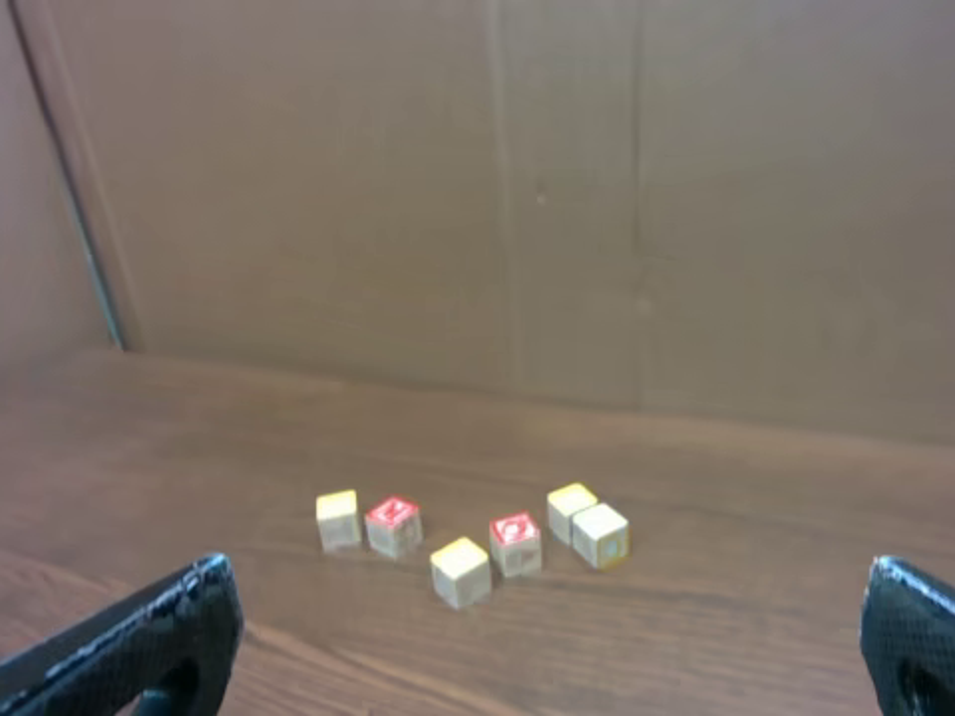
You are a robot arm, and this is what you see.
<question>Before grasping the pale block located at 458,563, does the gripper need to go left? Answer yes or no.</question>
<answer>Yes</answer>
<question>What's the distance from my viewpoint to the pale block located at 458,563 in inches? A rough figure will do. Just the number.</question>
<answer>17</answer>
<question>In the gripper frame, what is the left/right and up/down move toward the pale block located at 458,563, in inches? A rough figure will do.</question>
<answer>left 2 / down 9</answer>
